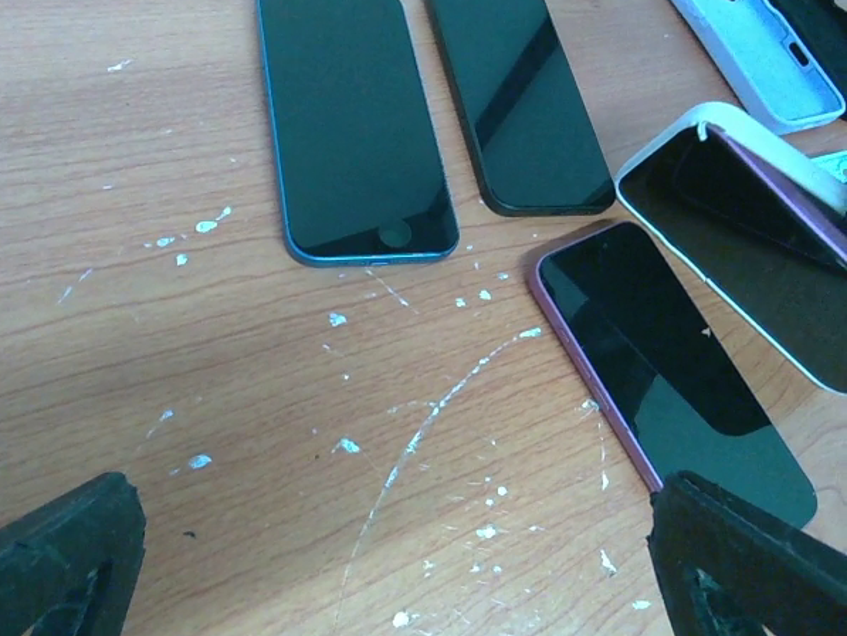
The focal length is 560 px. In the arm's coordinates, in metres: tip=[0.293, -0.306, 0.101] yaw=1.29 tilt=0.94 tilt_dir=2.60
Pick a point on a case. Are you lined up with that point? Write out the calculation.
Case: pixel (779, 81)
Where the gripper would land, going straight down: (301, 539)
Gap right in the image ≈ 0.291 m
Gap up in the image ≈ 0.282 m
Image right, in the arm's axes = (cos(yaw), sin(yaw)) = (cos(1.29), sin(1.29)) = (0.277, 0.961)
Image up, in the arm's axes = (-sin(yaw), cos(yaw)) = (-0.961, 0.277)
Move = gap right × image right + gap up × image up = 0.291 × (0.277, 0.961) + 0.282 × (-0.961, 0.277) = (-0.190, 0.358) m
Goal = tip + move = (0.293, -0.306) + (-0.190, 0.358) = (0.103, 0.052) m
Length of the move = √((-0.190)² + 0.358²) = 0.405 m
Lined up (within 0.02 m)? 0.405 ≥ 0.02, so no
